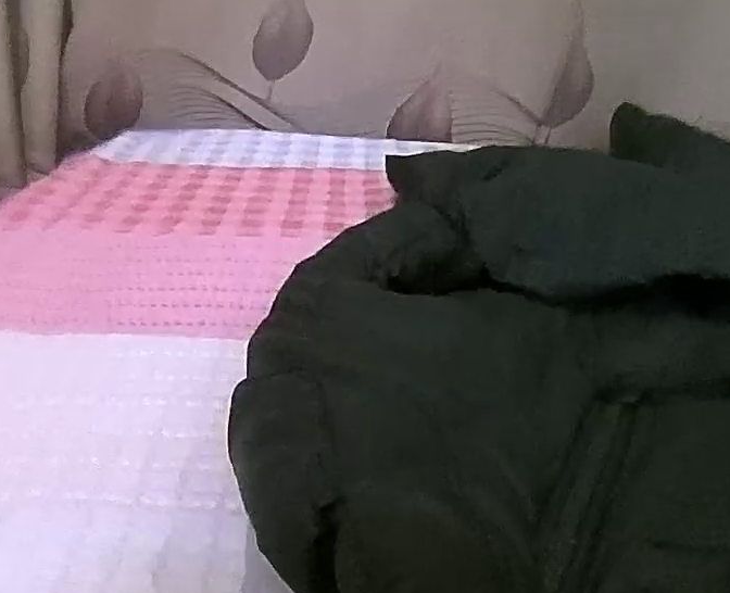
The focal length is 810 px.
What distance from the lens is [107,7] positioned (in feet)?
2.140

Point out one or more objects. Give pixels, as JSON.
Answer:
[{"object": "large black padded jacket", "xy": [717, 413]}]

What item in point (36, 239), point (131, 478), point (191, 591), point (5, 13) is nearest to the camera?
point (191, 591)

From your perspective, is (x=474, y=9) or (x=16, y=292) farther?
(x=474, y=9)

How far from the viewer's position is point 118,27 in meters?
0.669

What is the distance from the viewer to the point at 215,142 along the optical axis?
0.702 meters

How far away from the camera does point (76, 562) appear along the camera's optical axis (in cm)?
22.8

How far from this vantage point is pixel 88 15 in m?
0.649

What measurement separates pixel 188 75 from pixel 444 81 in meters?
0.233

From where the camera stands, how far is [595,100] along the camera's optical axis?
0.680 metres

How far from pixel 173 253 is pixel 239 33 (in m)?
0.331

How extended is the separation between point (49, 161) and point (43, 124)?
0.116 ft

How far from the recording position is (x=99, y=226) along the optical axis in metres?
0.491

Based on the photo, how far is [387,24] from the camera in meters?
0.699

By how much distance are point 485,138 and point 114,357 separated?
0.474 metres

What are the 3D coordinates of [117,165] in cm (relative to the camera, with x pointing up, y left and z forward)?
(10.8, 19.5, 61.8)

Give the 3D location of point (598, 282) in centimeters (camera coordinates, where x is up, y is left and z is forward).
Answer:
(0.8, -11.0, 37.6)

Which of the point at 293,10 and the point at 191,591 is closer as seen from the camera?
the point at 191,591
